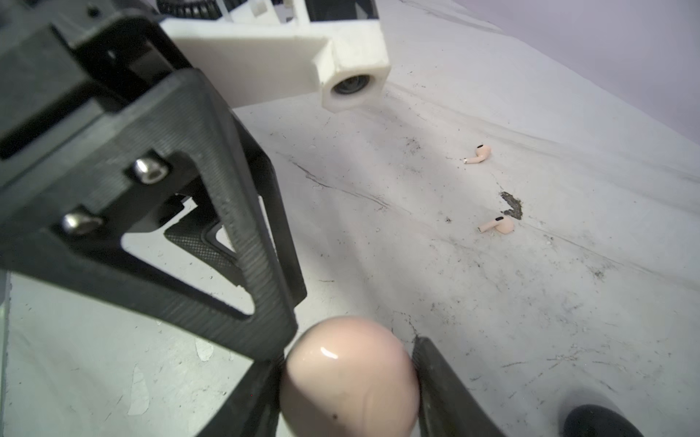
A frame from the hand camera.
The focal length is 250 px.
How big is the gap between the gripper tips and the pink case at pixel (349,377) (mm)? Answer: 22
